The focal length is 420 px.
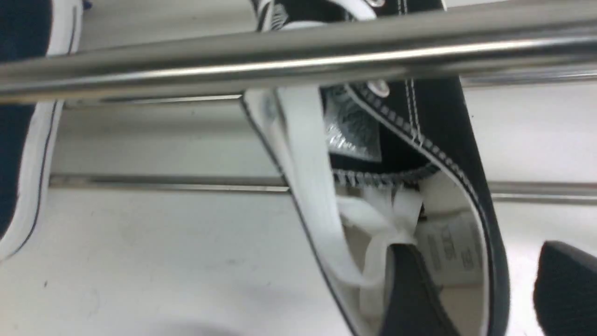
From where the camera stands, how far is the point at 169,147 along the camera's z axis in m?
0.374

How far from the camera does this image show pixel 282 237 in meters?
0.321

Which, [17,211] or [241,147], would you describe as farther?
[241,147]

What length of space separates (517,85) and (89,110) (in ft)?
1.224

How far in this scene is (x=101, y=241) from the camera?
377mm

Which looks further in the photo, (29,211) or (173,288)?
(173,288)

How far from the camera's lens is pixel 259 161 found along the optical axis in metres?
0.340

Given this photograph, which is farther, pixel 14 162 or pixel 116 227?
pixel 116 227

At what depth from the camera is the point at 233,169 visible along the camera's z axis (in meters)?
0.347

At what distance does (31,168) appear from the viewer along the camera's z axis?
0.886 ft

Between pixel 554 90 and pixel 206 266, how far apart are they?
0.281 m

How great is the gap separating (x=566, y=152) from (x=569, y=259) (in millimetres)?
197

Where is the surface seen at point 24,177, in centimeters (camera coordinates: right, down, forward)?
(-17.1, 0.4, 26.5)

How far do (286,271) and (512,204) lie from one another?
6.36 inches

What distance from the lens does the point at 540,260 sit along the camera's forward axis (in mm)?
117

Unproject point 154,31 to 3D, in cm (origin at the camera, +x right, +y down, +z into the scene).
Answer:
(-13.8, -13.5, 40.8)

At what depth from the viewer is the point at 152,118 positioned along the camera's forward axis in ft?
1.266
